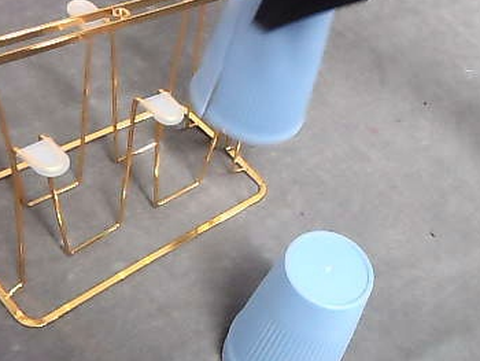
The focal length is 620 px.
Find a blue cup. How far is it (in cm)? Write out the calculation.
Position in the image: (287, 342)
Edge pixels: (257, 290), (343, 353)
Size in the image = sqrt((343 - 257)**2 + (353 - 290)**2) = 107 px
True size ~ 7.0 cm
Distance = focal length * true size / size in the image = 620 * 7.0 / 107 = 40.6 cm
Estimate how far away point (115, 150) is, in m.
0.535
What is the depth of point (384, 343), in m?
0.509
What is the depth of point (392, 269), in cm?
55.7
